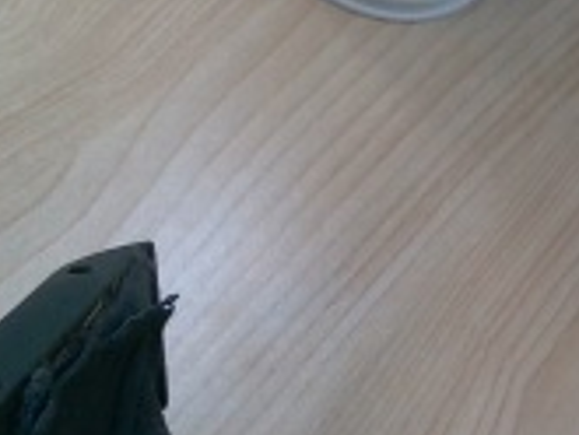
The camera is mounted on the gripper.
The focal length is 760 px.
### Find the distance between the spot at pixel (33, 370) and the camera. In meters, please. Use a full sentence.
The spot at pixel (33, 370) has a depth from the camera of 0.07 m.

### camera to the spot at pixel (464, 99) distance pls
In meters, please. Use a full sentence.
The camera sees the spot at pixel (464, 99) at a depth of 0.21 m.

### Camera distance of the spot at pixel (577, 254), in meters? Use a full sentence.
The photo places the spot at pixel (577, 254) at a depth of 0.19 m.

